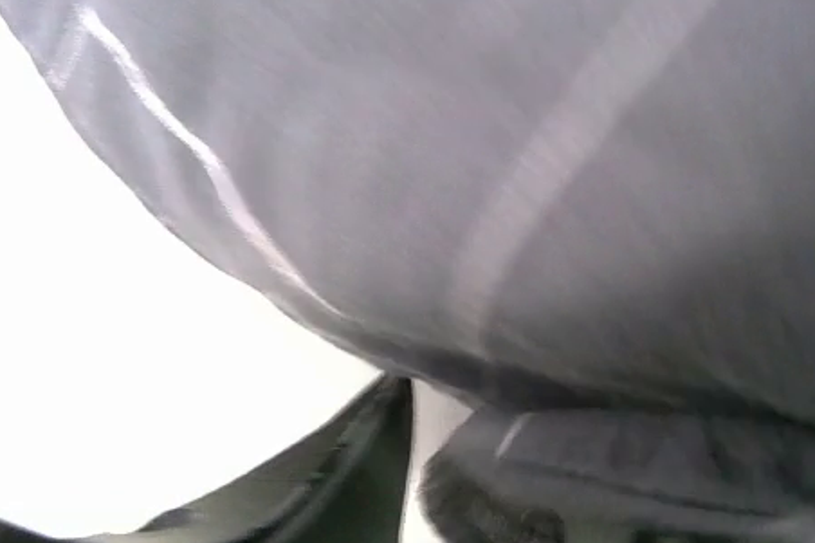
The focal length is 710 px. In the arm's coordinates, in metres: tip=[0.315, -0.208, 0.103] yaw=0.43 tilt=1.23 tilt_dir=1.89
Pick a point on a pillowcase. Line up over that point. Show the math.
Pillowcase: at (659, 130)
Going straight down, the gripper lands at: (486, 381)
Offset right in the picture ≈ 0.001 m
Offset up in the picture ≈ 0.017 m
Picture right, in the arm's axes = (cos(yaw), sin(yaw)) = (cos(0.43), sin(0.43)) = (0.909, 0.417)
Picture up, in the arm's axes = (-sin(yaw), cos(yaw)) = (-0.417, 0.909)
Move = offset right × picture right + offset up × picture up = 0.001 × (0.909, 0.417) + 0.017 × (-0.417, 0.909) = (-0.006, 0.016) m
Target = tip + move = (0.315, -0.208) + (-0.006, 0.016) = (0.309, -0.192) m
Length of the move = √((-0.006)² + 0.016²) = 0.017 m
Already lined up (within 0.02 m)? 0.017 < 0.02, so yes
